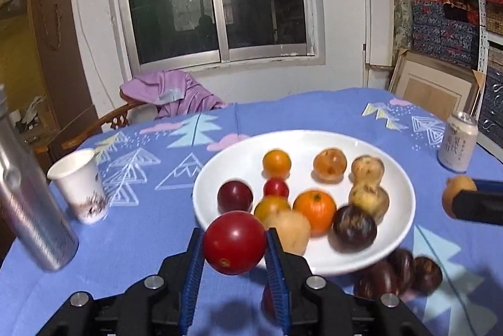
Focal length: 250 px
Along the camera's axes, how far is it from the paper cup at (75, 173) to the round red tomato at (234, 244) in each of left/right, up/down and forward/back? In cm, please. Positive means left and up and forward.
-19.2, -3.1, -15.3
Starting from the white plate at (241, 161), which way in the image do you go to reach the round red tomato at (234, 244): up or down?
down
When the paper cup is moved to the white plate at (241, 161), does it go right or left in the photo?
right
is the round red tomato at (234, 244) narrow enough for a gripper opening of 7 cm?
yes
